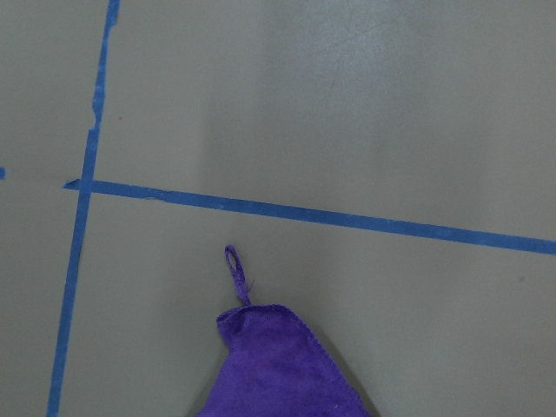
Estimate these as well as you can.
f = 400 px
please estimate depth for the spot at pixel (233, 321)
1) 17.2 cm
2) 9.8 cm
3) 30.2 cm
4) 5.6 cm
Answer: 3
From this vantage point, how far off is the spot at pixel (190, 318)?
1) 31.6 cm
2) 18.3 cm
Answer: 1
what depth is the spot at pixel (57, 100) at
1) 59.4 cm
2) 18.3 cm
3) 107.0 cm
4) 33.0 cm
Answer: 4
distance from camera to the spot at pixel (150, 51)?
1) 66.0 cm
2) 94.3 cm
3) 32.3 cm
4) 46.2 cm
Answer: 3
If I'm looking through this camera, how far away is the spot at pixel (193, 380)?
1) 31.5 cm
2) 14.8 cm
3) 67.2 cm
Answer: 1
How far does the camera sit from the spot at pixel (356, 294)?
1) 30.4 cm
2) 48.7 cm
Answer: 1
